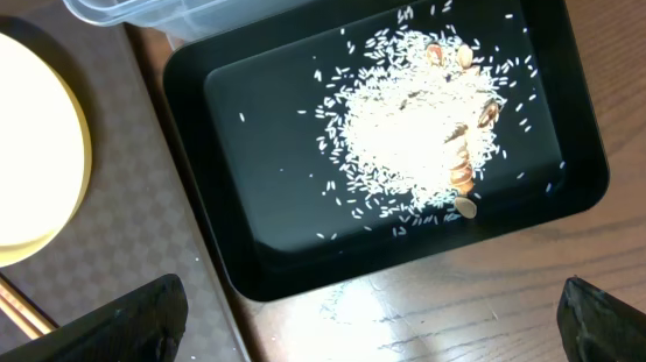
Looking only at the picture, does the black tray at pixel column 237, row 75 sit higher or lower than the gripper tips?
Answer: Higher
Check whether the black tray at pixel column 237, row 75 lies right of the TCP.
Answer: No
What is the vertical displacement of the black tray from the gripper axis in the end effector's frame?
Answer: 18 mm up
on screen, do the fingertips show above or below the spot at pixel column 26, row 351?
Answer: Above
